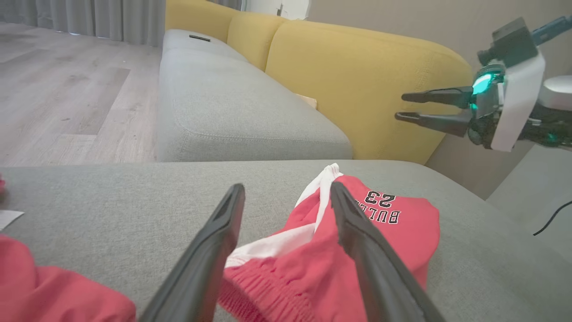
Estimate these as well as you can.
Can you tell how much farther the camera is from the spot at pixel [352, 77] than from the waistband at [268, 285]? (in cm) approximately 68cm
Tell me the distance between the camera and the spot at pixel [74, 38]. (in cm) approximately 221cm
I want to know how far the spot at pixel [516, 252] is from the camera. (in cm) approximately 34cm
Which one is closer to the lens, the wooden floor at [67, 89] or the spot at pixel [312, 281], in this image? the spot at pixel [312, 281]
